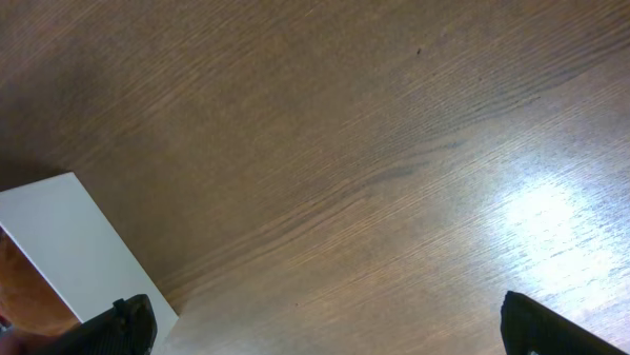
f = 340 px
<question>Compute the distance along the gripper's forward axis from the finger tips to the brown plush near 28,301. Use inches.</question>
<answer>6 in</answer>
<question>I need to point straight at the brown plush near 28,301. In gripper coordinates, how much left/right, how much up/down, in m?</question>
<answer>Left 0.26 m; down 0.15 m</answer>
